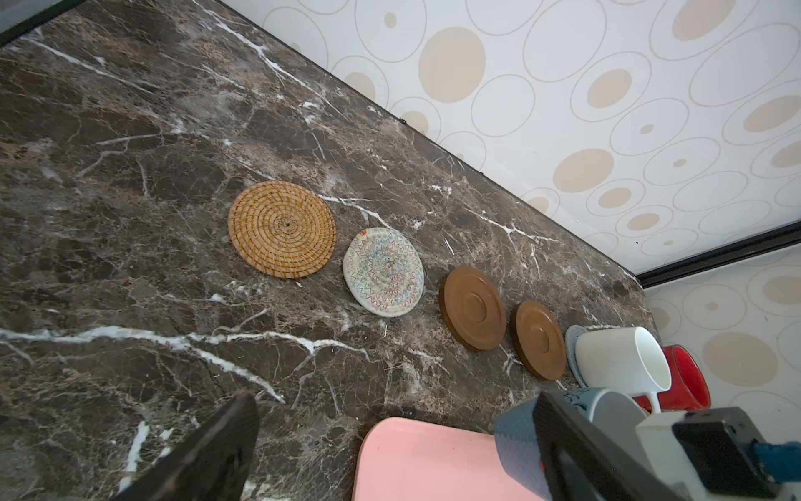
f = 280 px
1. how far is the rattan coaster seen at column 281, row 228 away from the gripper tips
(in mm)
240 mm.
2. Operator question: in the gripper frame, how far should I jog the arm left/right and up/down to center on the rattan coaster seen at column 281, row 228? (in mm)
The sideways and vertical offset from the gripper's axis to the rattan coaster seen at column 281, row 228 is 116 mm left and 23 mm down.
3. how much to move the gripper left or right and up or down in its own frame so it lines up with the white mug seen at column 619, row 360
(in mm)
In the gripper's frame, pointing the fingers straight at the white mug seen at column 619, row 360 calls for a shift of 319 mm right and 219 mm down.
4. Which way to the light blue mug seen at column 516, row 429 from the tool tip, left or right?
For the light blue mug seen at column 516, row 429, it's right.
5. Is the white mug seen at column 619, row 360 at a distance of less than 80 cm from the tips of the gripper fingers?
Yep
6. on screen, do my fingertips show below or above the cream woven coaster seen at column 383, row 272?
In the camera image, the fingertips are below the cream woven coaster seen at column 383, row 272.
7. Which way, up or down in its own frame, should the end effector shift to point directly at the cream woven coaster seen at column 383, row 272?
In the gripper frame, the vertical direction toward the cream woven coaster seen at column 383, row 272 is down.
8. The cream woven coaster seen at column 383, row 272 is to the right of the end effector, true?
Nope
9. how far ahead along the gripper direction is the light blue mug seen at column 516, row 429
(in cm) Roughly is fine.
9 cm more.
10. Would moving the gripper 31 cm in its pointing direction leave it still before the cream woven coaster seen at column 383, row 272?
Nope
